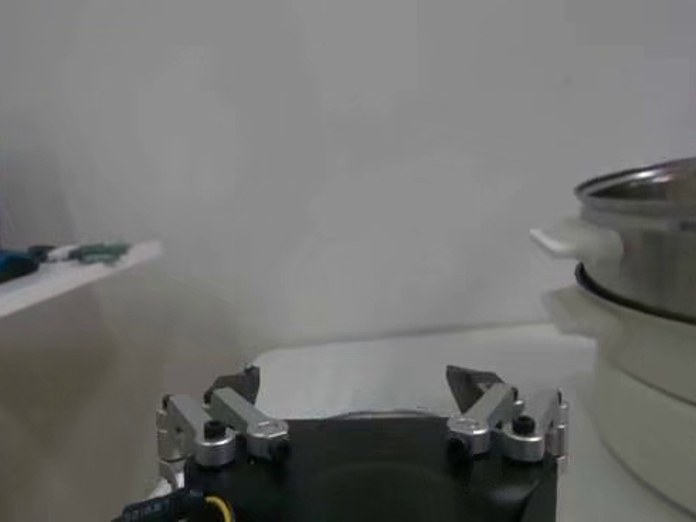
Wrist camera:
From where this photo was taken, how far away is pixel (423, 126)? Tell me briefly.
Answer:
Depth: 654 millimeters.
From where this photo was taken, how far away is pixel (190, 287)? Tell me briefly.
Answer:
Depth: 757 millimeters.
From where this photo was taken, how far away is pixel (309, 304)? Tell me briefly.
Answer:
Depth: 735 millimeters.
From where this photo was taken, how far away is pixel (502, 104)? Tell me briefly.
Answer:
Depth: 632 millimeters.
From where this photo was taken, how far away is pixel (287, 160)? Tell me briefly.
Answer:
Depth: 691 millimeters.
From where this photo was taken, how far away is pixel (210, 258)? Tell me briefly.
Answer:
Depth: 742 millimeters.
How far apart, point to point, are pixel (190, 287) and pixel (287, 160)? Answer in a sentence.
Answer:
I get 263 millimeters.
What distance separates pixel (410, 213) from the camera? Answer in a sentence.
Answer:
The camera is 683 millimeters from pixel (410, 213).
